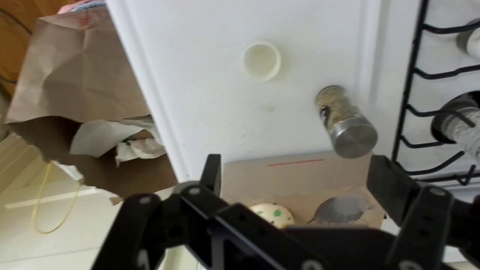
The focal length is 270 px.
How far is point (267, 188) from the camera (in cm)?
36.5
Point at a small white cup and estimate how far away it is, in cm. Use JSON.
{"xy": [262, 61], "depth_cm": 32.4}
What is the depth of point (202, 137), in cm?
39.3
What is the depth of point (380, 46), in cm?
35.4
